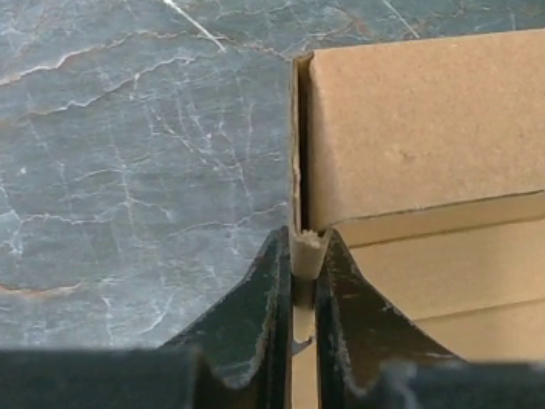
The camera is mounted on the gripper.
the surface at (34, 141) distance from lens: 250 mm
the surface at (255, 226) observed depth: 244 mm
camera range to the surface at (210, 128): 255 mm
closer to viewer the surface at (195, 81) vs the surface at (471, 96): the surface at (471, 96)
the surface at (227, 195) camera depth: 247 mm
